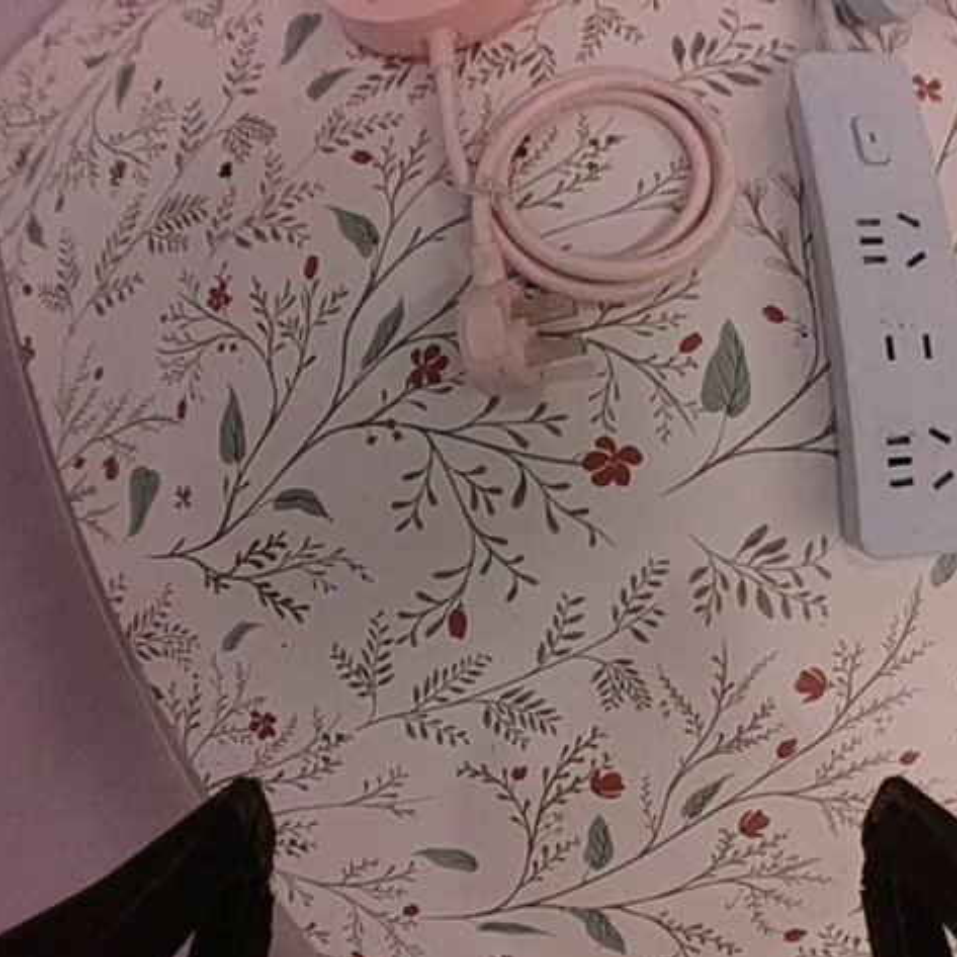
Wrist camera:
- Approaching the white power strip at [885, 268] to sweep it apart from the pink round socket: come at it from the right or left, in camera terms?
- Left.
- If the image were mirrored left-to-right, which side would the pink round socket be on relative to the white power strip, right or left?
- Right.
